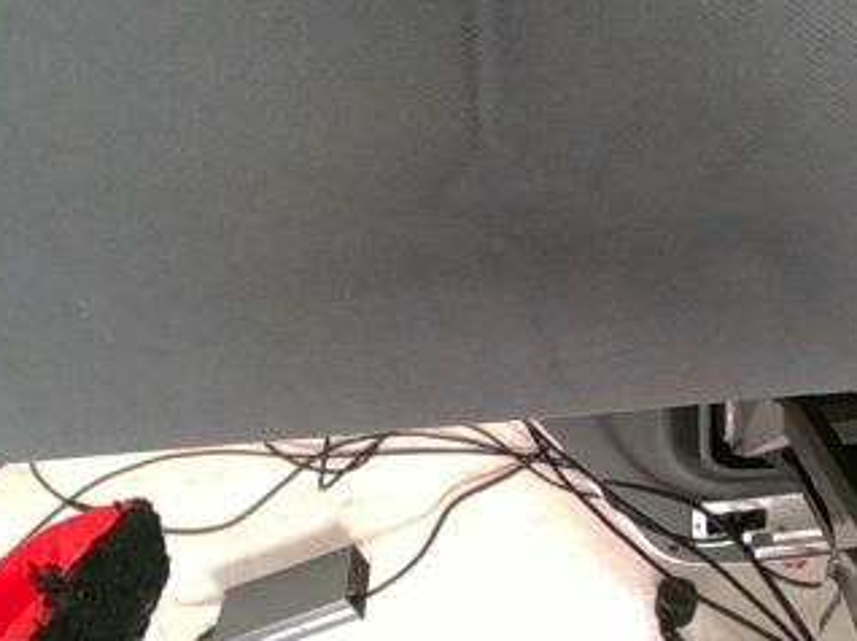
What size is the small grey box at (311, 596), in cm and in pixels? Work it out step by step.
Actual size: about 22.2 cm
Edge pixels: (213, 632), (368, 576)
Size in the image = sqrt((368 - 213)^2 + (632 - 576)^2) = 165 px
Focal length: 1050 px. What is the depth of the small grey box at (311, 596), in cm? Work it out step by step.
Distance = focal length * actual size / size in the image = 1050 * 22.2 / 165 = 141.3 cm
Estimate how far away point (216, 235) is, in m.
0.192
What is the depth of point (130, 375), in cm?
20.6
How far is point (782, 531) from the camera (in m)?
1.000
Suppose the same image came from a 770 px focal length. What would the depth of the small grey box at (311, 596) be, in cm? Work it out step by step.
Distance = focal length * actual size / size in the image = 770 * 22.2 / 165 = 103.6 cm
